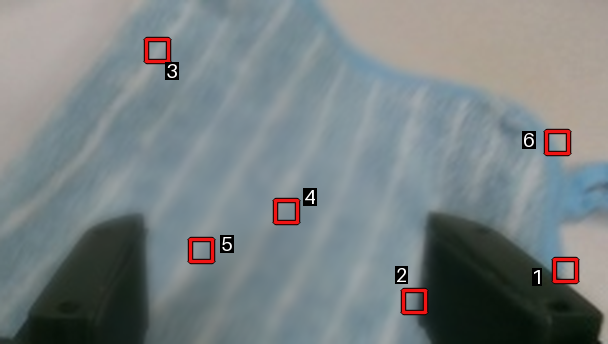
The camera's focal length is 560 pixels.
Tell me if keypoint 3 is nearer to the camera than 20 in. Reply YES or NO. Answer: YES
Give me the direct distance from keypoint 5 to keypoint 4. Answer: 1.2 in
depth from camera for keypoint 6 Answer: 9.3 in
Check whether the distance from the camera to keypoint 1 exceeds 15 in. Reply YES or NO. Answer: NO
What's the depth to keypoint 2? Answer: 6.9 in
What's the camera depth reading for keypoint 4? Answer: 7.1 in
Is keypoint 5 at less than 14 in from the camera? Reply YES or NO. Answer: YES
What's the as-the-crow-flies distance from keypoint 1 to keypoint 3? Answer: 6.4 in
